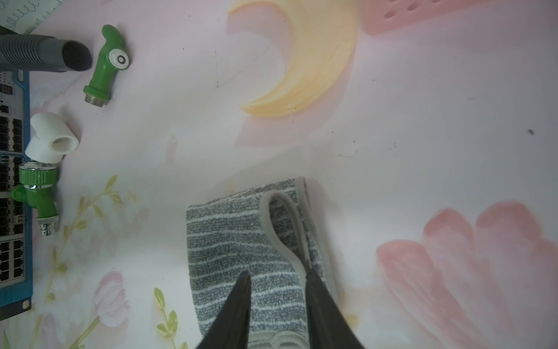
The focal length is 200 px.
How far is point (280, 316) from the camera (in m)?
0.166
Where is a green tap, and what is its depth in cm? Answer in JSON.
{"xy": [113, 61], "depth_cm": 27.3}
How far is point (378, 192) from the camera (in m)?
0.162
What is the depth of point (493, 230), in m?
0.135
